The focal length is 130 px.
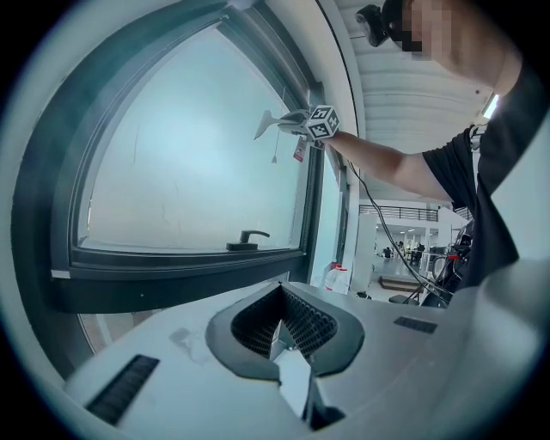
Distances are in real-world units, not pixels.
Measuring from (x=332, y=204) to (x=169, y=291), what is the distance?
1758mm

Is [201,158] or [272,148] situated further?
[272,148]

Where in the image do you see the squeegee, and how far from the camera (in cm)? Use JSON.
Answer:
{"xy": [268, 124], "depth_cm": 40.3}

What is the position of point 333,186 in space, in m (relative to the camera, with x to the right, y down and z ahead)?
(0.740, -0.437, 1.628)

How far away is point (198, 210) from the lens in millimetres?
300

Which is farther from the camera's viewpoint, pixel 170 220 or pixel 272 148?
pixel 272 148

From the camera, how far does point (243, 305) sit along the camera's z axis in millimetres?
72

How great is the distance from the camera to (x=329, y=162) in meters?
1.41

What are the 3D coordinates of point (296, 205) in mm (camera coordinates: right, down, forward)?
(106, -79, 731)

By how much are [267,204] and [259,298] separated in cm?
45.7

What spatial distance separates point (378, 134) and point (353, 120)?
0.74m

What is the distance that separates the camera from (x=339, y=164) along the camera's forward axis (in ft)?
7.40

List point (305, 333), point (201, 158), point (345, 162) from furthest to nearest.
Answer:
point (345, 162)
point (201, 158)
point (305, 333)

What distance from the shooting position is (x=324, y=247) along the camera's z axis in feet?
4.78

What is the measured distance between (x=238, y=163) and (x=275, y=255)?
14.11 inches

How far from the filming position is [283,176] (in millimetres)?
599

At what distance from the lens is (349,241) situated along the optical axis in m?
2.90

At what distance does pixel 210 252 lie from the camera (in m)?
0.29
